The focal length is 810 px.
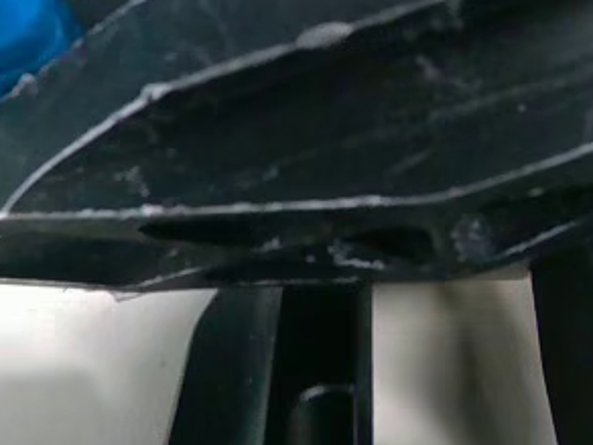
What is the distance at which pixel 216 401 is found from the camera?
0.066m

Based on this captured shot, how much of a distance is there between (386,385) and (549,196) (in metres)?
0.050

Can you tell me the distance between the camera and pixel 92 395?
0.328 feet

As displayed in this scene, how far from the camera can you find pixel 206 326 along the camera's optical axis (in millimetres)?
72

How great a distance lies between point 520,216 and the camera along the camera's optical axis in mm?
56

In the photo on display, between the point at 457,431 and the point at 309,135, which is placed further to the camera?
the point at 457,431

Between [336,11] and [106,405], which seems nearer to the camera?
[336,11]

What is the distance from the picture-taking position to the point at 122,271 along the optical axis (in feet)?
0.221

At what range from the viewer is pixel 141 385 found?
100 millimetres

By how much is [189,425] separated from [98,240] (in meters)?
0.016

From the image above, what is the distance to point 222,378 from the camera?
6.7 cm

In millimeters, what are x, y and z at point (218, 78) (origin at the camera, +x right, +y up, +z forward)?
(-5, 10, 53)

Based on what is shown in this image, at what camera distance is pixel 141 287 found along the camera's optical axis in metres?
0.070

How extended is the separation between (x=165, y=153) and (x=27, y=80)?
0.013 meters

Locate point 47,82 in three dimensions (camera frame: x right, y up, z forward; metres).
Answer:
(-0.018, 0.010, 0.059)

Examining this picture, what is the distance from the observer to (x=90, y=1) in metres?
0.064

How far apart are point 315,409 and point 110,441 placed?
1.55 inches

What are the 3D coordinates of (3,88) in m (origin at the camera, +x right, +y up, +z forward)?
(-0.022, 0.010, 0.063)

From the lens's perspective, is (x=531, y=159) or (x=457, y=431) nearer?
(x=531, y=159)

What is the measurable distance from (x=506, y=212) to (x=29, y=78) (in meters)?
0.037
